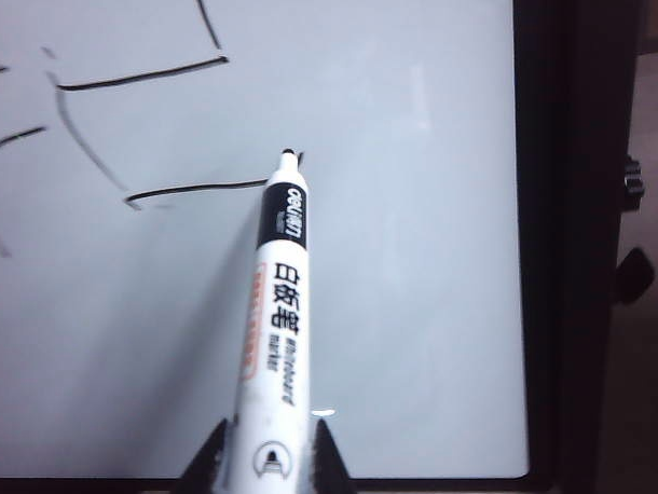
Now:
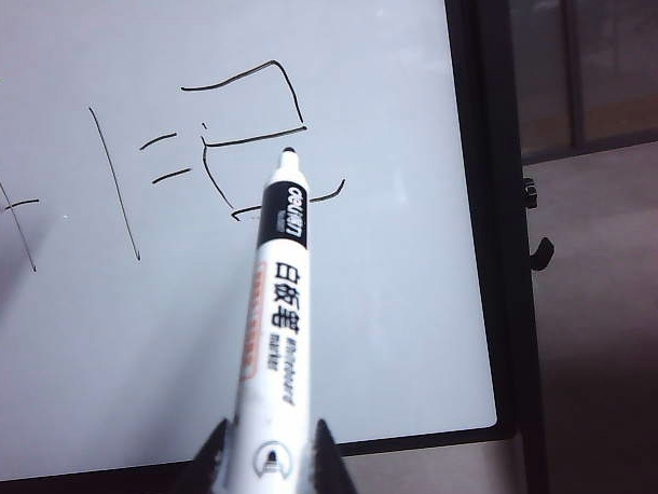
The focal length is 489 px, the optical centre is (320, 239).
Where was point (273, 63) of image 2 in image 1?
out of view
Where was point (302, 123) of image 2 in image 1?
[219, 51]
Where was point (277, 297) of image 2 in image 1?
moved
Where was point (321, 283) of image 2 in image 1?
hidden
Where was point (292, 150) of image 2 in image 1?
[205, 98]
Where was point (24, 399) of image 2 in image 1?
out of view
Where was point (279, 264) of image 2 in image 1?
moved
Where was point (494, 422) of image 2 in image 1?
[524, 472]
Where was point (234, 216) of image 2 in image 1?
[130, 202]
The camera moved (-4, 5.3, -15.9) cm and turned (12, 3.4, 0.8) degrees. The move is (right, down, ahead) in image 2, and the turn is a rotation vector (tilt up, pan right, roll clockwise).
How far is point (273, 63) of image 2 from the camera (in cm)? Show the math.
Same point in image 1: out of view, so can't triangulate
Depth by eye ~ 35.2 cm
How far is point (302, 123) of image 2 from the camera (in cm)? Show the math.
Same point in image 1: (219, 51)
Lens distortion: small
Without the rotation = (219, 51) rotated by (-12, -3.4, -0.8) degrees = (193, 161)
Disparity in x = 193 - 302 = -109 px
Pixels from centre = 193 - 320 = -127 px
Depth = (focal length * move right - pixels from centre * move ahead) / disparity = (489 * (-4) - (-127) * (-15.9)) / (-109) = (-1956 - 2019.3) / (-109) = -3975.3 / (-109) = 36.5 cm
